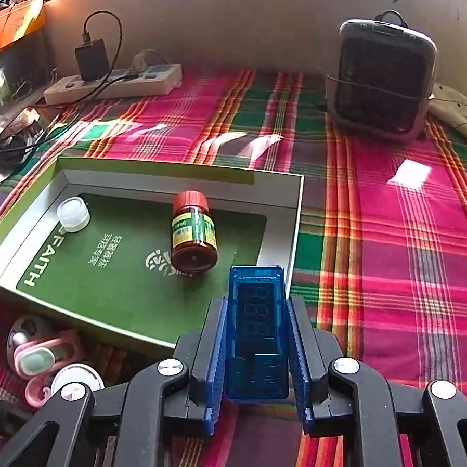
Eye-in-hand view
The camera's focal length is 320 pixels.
Explaining to a person looking back at the camera: is the small white plastic cap at <74, 215> on their left or right relative to the bottle at <193, 226>? Answer: right
Seen from the camera, which direction should I sweep my arm to get from the small white plastic cap at <74, 215> over to the bottle at <193, 226>: left or right? Answer: right
